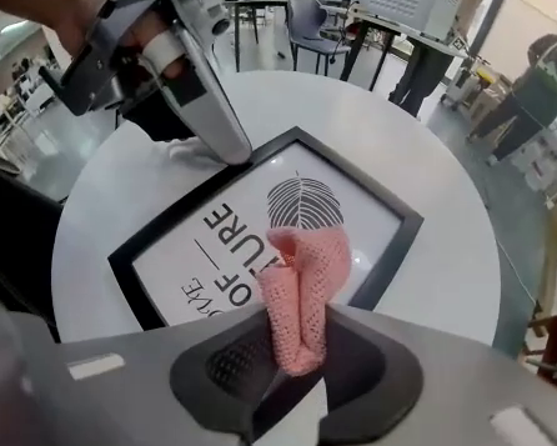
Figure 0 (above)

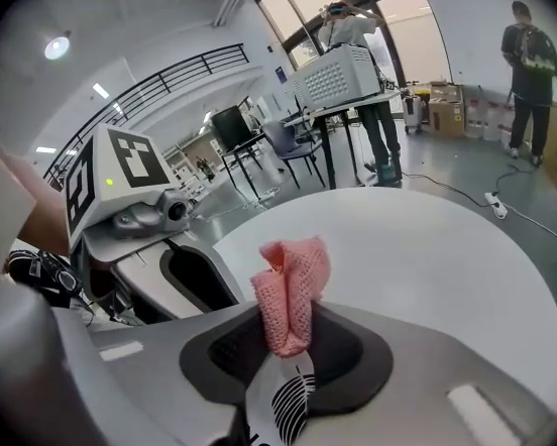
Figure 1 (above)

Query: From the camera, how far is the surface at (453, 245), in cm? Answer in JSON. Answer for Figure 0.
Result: {"result_cm": 13.6}
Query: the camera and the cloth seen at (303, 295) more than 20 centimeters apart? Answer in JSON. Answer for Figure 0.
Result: {"result": false}
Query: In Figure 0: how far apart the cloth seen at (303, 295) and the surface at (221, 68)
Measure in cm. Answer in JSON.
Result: {"result_cm": 260.4}
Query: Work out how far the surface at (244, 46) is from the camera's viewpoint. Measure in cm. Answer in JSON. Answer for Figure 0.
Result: {"result_cm": 210.1}
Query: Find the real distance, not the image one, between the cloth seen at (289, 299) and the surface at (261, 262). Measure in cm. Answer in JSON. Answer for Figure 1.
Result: {"result_cm": 11.4}
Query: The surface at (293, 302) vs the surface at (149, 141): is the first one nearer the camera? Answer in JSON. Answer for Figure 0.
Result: {"result": true}
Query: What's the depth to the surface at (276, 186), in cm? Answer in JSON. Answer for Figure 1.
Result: {"result_cm": 221.7}
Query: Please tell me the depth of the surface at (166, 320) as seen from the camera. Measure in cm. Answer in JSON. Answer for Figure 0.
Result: {"result_cm": 11.2}
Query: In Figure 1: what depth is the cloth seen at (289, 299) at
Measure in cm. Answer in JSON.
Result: {"result_cm": 8.8}
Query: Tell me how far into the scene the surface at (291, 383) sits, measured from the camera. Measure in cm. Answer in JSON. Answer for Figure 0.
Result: {"result_cm": 9.4}
